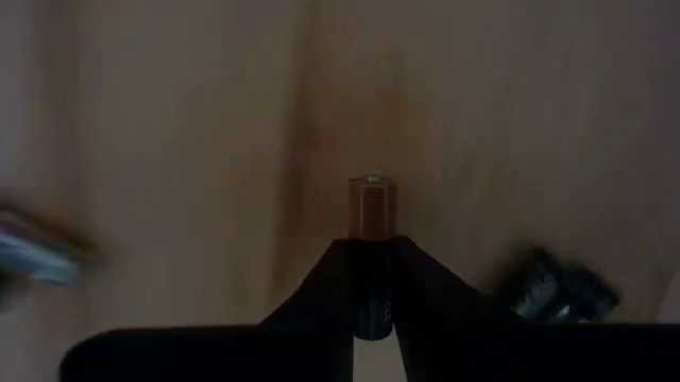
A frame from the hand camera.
<question>What's the distance from my viewpoint to point <632, 227> in inches? Digits only.</question>
<answer>4.7</answer>
<question>Find the distance between point <131, 284> and point <172, 177>. Use inches. Digits only.</question>
<answer>1.8</answer>
<question>Tell me the distance from the viewpoint to point <271, 51>. Use inches. Digits only.</question>
<answer>4.5</answer>
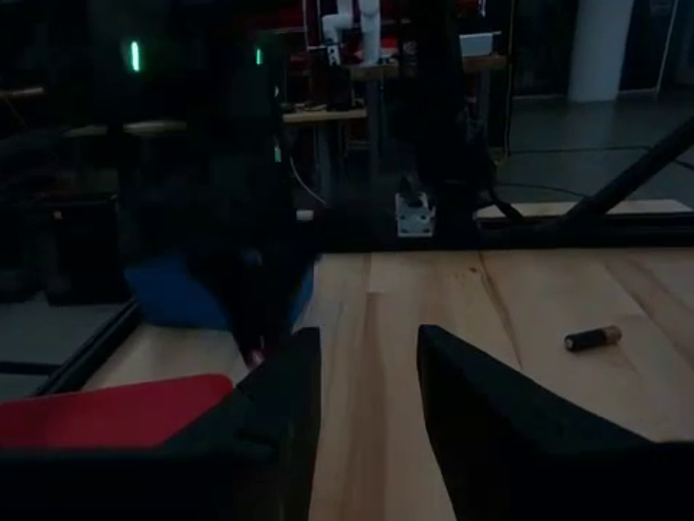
<question>What's the distance from my viewpoint to point <544, 44> in inches? Digits only.</question>
<answer>192.5</answer>
<question>Find the distance between point <57, 284> and point <673, 308>. Use inches. Digits only.</question>
<answer>104.5</answer>
<question>Tell me the distance from the viewpoint to point <673, 308>. Use inches. Digits only.</question>
<answer>18.8</answer>
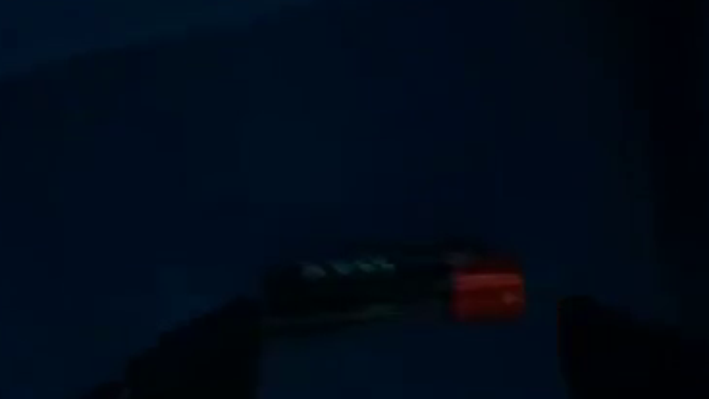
<question>What's the distance from my viewpoint to point <197, 212> in inches? Digits only.</question>
<answer>5.0</answer>
<question>Find the distance between point <197, 212> and point <349, 33>. Use inches. Digits only.</question>
<answer>1.8</answer>
<question>Tell me the distance from the viewpoint to point <311, 60>. Use inches. Digits only.</question>
<answer>4.8</answer>
